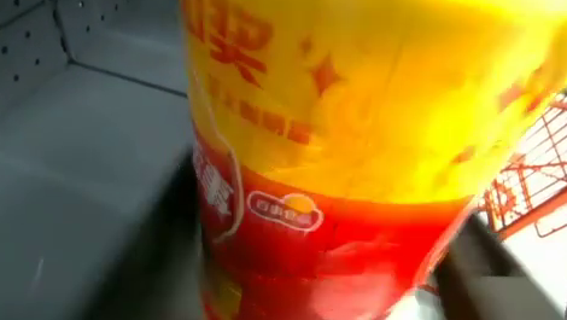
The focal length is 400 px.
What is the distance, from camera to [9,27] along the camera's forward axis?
275 millimetres

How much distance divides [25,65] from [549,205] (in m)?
0.942

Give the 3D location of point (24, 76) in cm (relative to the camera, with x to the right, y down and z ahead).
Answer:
(-19.8, -6.4, 29.8)

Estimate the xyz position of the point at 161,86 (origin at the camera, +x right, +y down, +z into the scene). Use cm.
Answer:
(-10.6, -6.3, 34.2)

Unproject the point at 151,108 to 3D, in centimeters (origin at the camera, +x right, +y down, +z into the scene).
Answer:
(-10.7, -4.2, 32.0)

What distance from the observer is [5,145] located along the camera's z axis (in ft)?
0.886

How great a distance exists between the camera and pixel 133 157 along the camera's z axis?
0.281 metres

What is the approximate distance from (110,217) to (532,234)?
3.215ft

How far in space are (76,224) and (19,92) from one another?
0.132 meters

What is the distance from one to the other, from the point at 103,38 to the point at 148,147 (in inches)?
5.85

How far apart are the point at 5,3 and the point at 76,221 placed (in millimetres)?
160

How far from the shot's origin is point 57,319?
0.650 feet

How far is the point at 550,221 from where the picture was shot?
2.850ft

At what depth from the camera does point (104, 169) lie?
27.0cm

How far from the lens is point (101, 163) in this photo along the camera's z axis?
27.3 centimetres

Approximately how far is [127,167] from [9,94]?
0.111 metres

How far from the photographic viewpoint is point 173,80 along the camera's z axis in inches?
13.79

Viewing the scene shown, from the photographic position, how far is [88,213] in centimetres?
24.5
